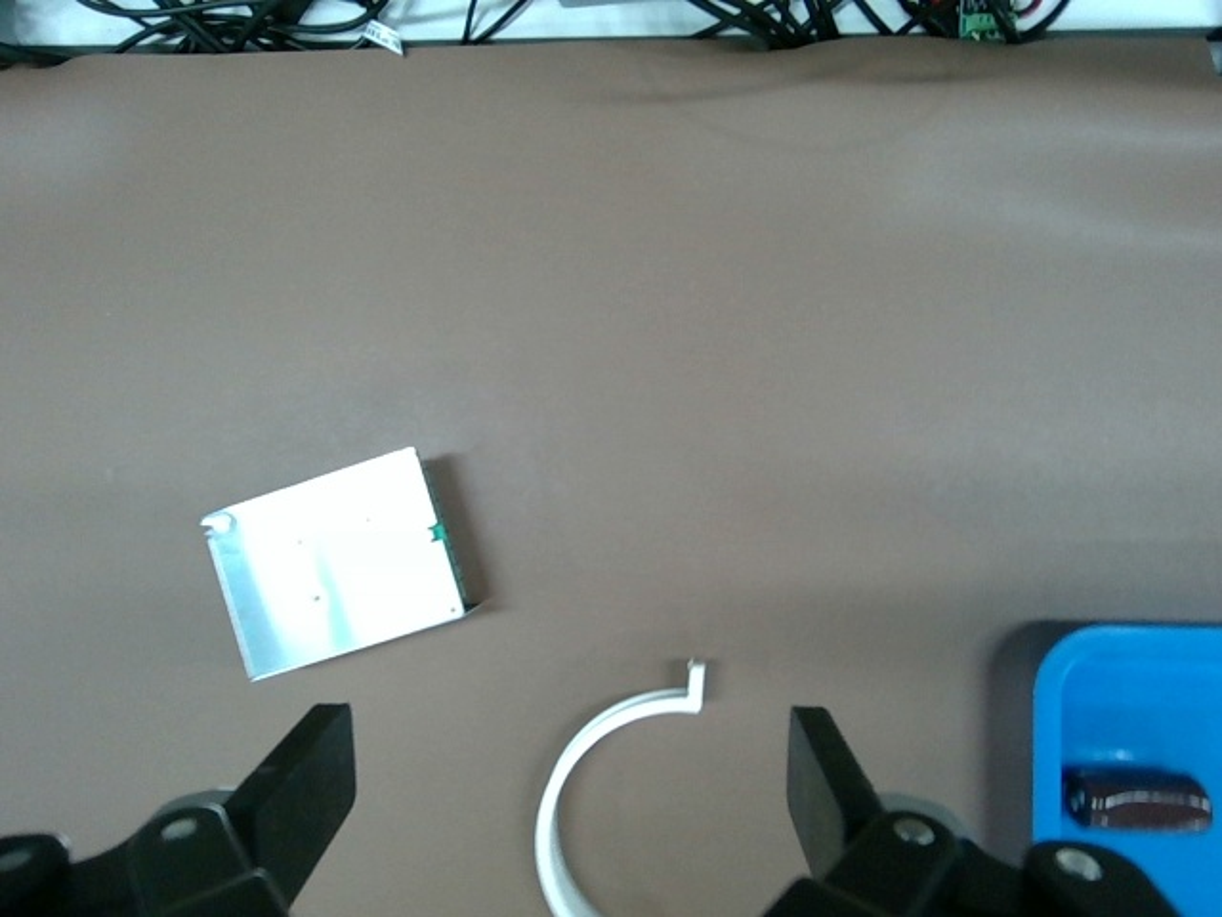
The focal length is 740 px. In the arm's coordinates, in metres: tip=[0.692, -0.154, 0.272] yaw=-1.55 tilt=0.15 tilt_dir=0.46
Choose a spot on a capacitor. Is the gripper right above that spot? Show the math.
Capacitor: pixel (1137, 797)
Going straight down, the gripper lands at: (630, 592)
Gap right in the image ≈ 0.268 m
Gap up in the image ≈ -0.110 m
Image right, in the arm's axes = (cos(yaw), sin(yaw)) = (cos(-1.55), sin(-1.55)) = (0.021, -1.000)
Image up, in the arm's axes = (-sin(yaw), cos(yaw)) = (1.000, 0.021)
Move = gap right * image right + gap up * image up = 0.268 * (0.021, -1.000) + (-0.110) * (1.000, 0.021) = (-0.104, -0.270) m
Goal = tip + move = (0.692, -0.154) + (-0.104, -0.270) = (0.588, -0.424) m
Distance to move = sqrt((-0.104)^2 + (-0.270)^2) = 0.289 m
Lined up (within 0.02 m)? 0.289 >= 0.02, so no
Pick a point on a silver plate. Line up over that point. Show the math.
Silver plate: pixel (337, 560)
Going straight down, the gripper lands at: (630, 592)
Gap right in the image ≈ -0.162 m
Gap up in the image ≈ 0.024 m
Image right, in the arm's axes = (cos(yaw), sin(yaw)) = (cos(-1.55), sin(-1.55)) = (0.021, -1.000)
Image up, in the arm's axes = (-sin(yaw), cos(yaw)) = (1.000, 0.021)
Move = gap right * image right + gap up * image up = -0.162 * (0.021, -1.000) + 0.024 * (1.000, 0.021) = (0.021, 0.163) m
Goal = tip + move = (0.692, -0.154) + (0.021, 0.163) = (0.713, 0.009) m
Distance to move = sqrt(0.021^2 + 0.163^2) = 0.164 m
Lined up before the move (within 0.02 m)? 0.164 >= 0.02, so no
